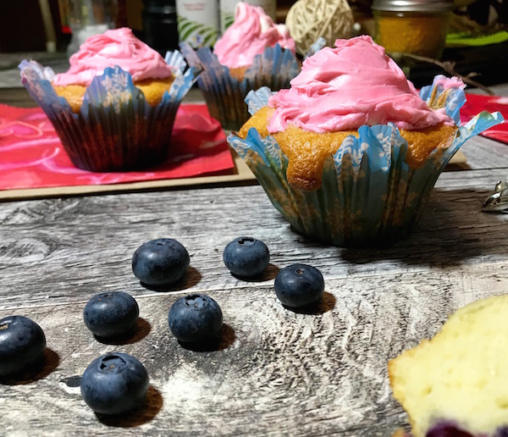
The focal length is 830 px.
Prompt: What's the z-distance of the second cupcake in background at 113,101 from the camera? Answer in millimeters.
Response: 318 millimeters.

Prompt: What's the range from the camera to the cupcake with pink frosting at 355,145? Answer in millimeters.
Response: 243 millimeters.

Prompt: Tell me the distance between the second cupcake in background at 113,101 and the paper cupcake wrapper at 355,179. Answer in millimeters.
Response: 112 millimeters.

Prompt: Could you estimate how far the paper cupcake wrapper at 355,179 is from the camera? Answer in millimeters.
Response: 252 millimeters.

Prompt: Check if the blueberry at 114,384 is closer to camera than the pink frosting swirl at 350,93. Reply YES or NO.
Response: YES.

